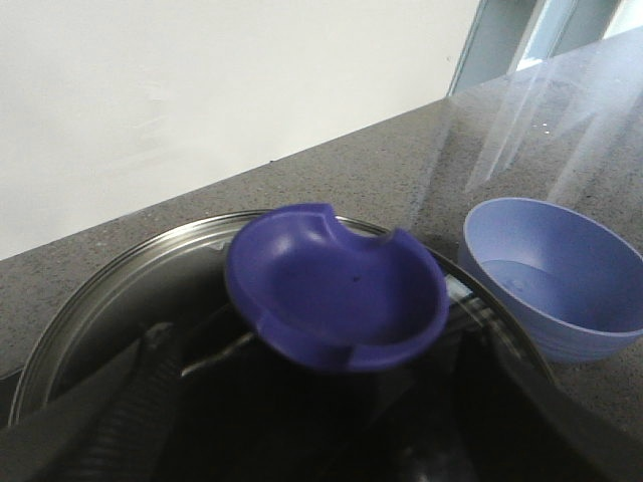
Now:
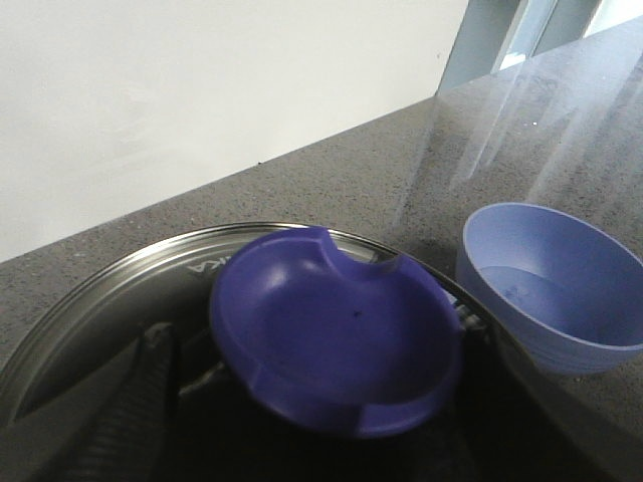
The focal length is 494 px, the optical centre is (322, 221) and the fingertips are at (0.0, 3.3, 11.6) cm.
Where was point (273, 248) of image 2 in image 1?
[281, 220]
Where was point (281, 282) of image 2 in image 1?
[289, 251]
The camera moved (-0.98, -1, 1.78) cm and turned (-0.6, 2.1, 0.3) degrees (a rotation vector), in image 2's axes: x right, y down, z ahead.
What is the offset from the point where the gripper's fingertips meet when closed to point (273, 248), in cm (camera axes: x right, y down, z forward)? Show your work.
Match in image 1: (281, 220)
Lens distortion: small
Without the rotation = (281, 220) rotated by (0.6, -2.1, -0.3) degrees = (263, 215)
Disparity in y = 215 - 248 = -33 px
Pixels from centre = 215 - 221 = -6 px
Depth = (focal length * move down - pixels from centre * move ahead) / disparity = (494 * (-1) - (-6) * 1.78) / (-33) = (-494 - (-10.68)) / (-33) = -483.32 / (-33) = 14.6 cm
Right of the camera = (x - centre x) * depth / focal length = (273 - 322) * 14.6 / 494 = -1.4 cm
Down from the camera = (y - centre y) * depth / focal length = (248 - 221) * 14.6 / 494 = 0.8 cm
Offset = (right, down, depth) - fingertips = (-1.4, 0.8, 14.6) - (0.0, 3.3, 11.6) = (-1.4, -2.5, 3.0) cm
Would the fingertips close on that exact spot? no
